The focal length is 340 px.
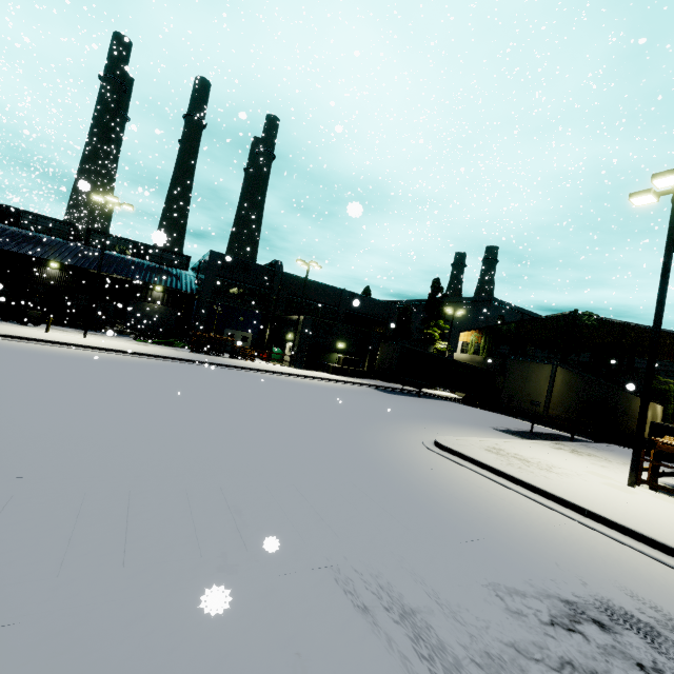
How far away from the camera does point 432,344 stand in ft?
139

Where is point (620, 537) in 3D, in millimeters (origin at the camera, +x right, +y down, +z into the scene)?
(5899, 4170, 7004)

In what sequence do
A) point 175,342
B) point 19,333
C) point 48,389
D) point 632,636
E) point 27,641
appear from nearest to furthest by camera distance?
point 27,641, point 632,636, point 48,389, point 19,333, point 175,342

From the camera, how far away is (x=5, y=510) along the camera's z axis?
14.1 feet

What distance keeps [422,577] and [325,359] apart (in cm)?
2852

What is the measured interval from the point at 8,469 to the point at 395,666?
20.3 feet

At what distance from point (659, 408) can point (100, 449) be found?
32834mm

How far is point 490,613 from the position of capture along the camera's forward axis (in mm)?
4109

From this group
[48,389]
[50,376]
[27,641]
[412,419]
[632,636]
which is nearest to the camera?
[27,641]

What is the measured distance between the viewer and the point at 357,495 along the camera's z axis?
22.3 ft

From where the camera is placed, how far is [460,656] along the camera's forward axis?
3393mm

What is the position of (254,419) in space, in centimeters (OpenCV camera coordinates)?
(-274, 274, 1118)

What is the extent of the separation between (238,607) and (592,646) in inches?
160

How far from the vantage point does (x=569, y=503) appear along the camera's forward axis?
8.12m

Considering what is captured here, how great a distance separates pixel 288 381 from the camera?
22.8 m

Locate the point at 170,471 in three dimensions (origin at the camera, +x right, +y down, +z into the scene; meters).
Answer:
(-3.12, 2.51, 6.29)

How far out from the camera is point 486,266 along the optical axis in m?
65.9

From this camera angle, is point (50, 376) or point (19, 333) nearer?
point (50, 376)

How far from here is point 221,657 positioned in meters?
2.93

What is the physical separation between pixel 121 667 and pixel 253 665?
104 centimetres

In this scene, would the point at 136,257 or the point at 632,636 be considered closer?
the point at 632,636

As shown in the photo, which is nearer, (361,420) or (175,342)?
(361,420)

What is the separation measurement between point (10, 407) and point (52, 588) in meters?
6.97
